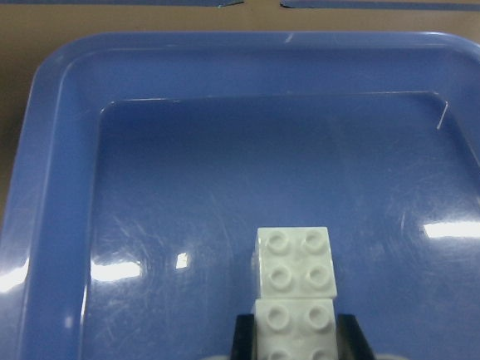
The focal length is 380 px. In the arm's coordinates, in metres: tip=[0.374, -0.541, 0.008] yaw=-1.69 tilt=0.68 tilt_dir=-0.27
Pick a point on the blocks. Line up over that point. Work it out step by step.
Blocks: at (296, 287)
Where the gripper would land: (296, 341)
Offset right in the picture ≈ -0.001 m
Offset up in the picture ≈ 0.019 m
Picture right, in the arm's axes = (cos(yaw), sin(yaw)) = (cos(-1.69), sin(-1.69)) = (-0.119, -0.993)
Picture up, in the arm's axes = (-sin(yaw), cos(yaw)) = (0.993, -0.119)
Move = offset right × picture right + offset up × picture up = -0.001 × (-0.119, -0.993) + 0.019 × (0.993, -0.119) = (0.019, -0.001) m
Goal = tip + move = (0.374, -0.541) + (0.019, -0.001) = (0.393, -0.542) m
Distance to move = √(0.019² + (-0.001)²) = 0.019 m
Already lined up (within 0.02 m)? 0.019 < 0.02, so yes
